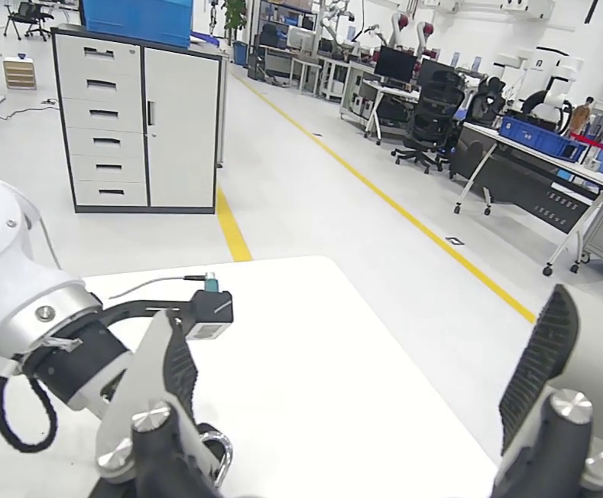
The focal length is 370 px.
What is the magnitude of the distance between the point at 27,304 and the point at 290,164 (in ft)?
11.381

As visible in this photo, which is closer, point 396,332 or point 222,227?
point 396,332

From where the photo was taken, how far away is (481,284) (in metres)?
2.175

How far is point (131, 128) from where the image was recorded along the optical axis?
2081 millimetres

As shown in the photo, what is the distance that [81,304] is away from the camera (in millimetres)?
271

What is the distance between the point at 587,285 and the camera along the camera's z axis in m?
2.355

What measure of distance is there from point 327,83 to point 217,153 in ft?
16.301

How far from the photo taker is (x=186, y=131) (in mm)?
2176

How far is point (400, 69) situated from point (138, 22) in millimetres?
4025

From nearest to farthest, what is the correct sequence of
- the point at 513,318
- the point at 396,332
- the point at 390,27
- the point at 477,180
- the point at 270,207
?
the point at 396,332
the point at 513,318
the point at 270,207
the point at 477,180
the point at 390,27

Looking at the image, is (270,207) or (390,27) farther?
(390,27)

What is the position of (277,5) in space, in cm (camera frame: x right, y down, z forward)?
(-37.9, -400.7, 632.8)

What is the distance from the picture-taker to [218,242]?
84.24 inches

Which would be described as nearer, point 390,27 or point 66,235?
point 66,235

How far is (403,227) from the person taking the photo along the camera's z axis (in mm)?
2747

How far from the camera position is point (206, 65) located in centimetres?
204.4

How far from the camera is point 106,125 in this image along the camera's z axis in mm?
2041

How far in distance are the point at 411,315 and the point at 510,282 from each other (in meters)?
0.916

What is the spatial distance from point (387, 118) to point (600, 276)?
355.3 cm

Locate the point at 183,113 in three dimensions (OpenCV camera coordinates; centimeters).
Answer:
(-63.6, -74.2, 212.7)

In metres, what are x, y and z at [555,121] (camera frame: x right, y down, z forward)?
(2.435, -1.241, 3.325)

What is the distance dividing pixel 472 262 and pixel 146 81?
2233 millimetres

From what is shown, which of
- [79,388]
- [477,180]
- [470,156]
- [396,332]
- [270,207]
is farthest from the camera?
[470,156]
